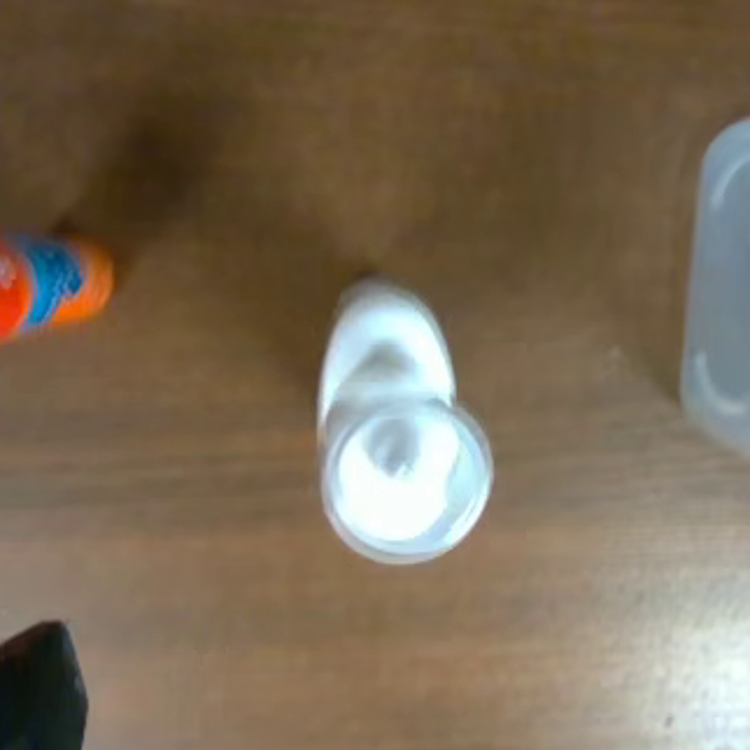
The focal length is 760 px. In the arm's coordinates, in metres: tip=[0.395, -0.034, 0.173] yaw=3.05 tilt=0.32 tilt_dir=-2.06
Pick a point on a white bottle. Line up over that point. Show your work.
White bottle: at (408, 457)
Spot straight below the gripper: (418, 544)
Error right in the picture ≈ -0.001 m
Error up in the picture ≈ 0.016 m
Picture right, in the arm's axes = (cos(yaw), sin(yaw)) = (cos(3.05), sin(3.05)) = (-0.996, 0.091)
Picture up, in the arm's axes = (-sin(yaw), cos(yaw)) = (-0.091, -0.996)
Move = error right * picture right + error up * picture up = -0.001 * (-0.996, 0.091) + 0.016 * (-0.091, -0.996) = (0.000, -0.016) m
New position = tip + move = (0.395, -0.034) + (0.000, -0.016) = (0.395, -0.050) m
Length of the move = sqrt(0.000^2 + (-0.016)^2) = 0.016 m
Lined up before moving (within 0.02 m)? 0.016 < 0.02, so yes
